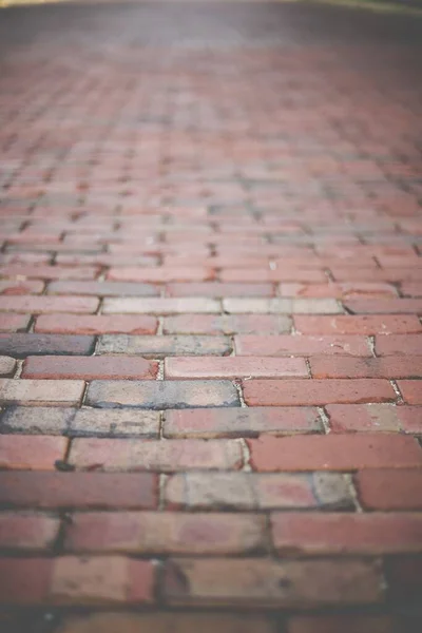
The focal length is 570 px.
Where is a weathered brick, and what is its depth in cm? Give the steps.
Position in the image: (273, 581)
Opposite edges: (164, 583), (381, 583)
Apparent span = 381 - 164 = 217 px
Actual span ~ 20.3 cm
Distance = focal length * actual span / apparent span = 570 * 20.3 / 217 = 53.3 cm
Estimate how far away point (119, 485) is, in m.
0.60
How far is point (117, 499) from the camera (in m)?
0.59
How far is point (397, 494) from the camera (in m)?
0.60
